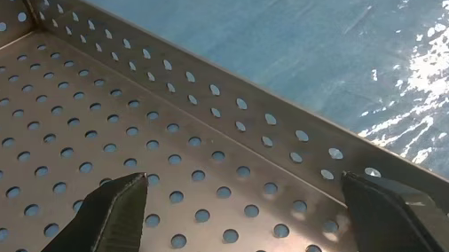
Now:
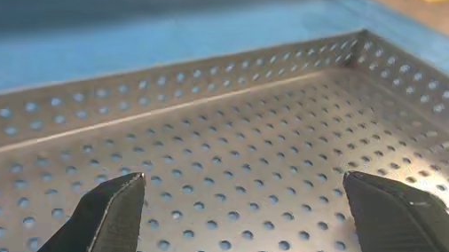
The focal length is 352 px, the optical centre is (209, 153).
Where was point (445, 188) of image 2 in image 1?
hidden
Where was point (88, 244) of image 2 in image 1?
on the gripper
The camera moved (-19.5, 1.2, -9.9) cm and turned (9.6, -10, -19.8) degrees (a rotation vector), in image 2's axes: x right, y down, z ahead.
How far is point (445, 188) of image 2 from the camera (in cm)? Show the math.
Match in image 1: hidden, so can't triangulate
Depth ≈ 25.4 cm
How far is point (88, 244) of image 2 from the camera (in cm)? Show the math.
Match in image 1: it moves with the camera, so can't triangulate
Depth ≈ 6.4 cm
